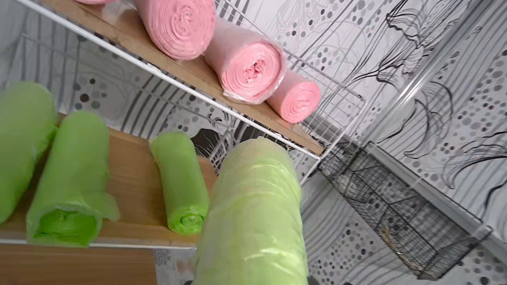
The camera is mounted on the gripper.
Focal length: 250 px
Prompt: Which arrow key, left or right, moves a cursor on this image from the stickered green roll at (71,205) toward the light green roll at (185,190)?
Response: Right

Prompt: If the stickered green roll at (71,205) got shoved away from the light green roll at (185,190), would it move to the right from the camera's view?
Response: No

